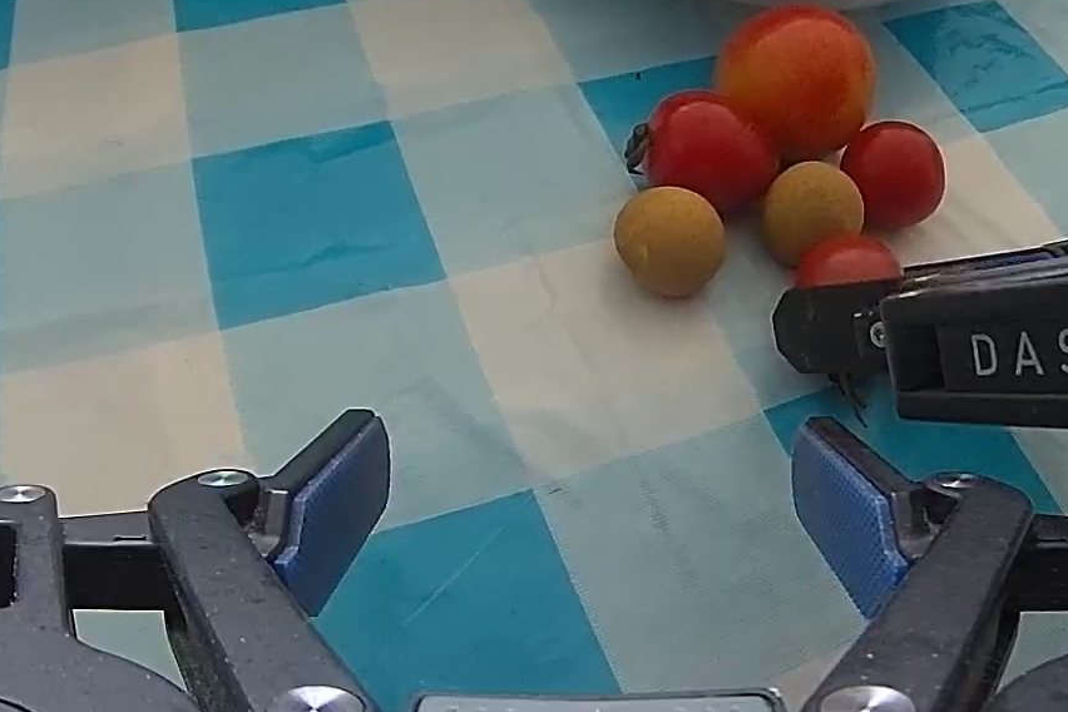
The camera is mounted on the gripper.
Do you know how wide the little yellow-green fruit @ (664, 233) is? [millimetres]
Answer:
27 mm or so.
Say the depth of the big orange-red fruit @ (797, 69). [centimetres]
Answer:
The depth is 23.7 cm.
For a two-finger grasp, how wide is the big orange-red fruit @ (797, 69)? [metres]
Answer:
Looks like 0.041 m.
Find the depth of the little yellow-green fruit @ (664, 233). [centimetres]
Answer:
It's about 21.9 cm away.
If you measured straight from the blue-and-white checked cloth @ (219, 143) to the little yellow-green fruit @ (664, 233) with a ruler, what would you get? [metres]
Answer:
0.125 m or so.
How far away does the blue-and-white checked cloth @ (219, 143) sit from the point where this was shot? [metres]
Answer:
Maybe 0.243 m.
